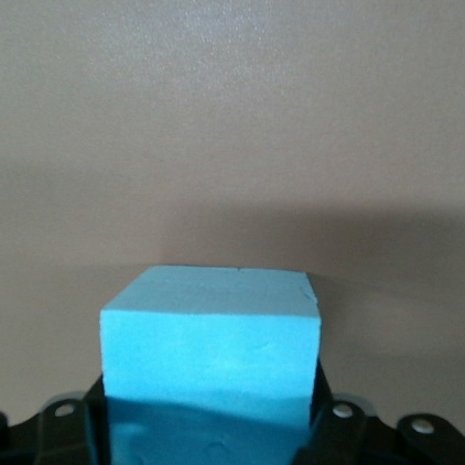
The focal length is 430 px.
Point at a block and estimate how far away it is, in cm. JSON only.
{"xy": [209, 349], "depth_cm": 11.5}
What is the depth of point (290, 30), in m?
0.159
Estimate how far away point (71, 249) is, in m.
0.191
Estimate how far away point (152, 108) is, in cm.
17.3
